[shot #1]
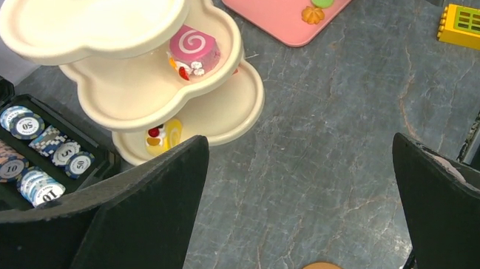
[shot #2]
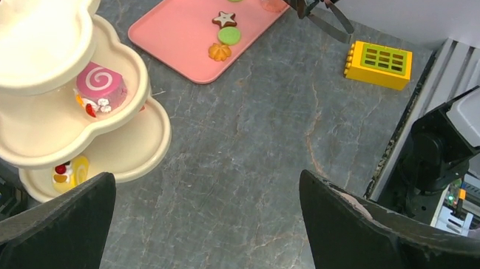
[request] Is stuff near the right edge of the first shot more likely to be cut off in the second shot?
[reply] no
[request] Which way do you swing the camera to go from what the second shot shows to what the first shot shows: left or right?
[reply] left
